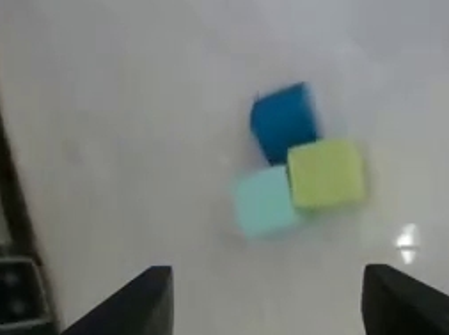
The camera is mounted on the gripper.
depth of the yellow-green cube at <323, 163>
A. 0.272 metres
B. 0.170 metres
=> A. 0.272 metres
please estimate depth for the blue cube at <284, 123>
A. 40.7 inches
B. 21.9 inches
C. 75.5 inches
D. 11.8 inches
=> D. 11.8 inches
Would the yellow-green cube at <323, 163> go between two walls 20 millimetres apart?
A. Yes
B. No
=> B. No
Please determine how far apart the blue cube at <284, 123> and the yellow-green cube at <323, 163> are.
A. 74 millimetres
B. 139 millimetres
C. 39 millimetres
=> C. 39 millimetres
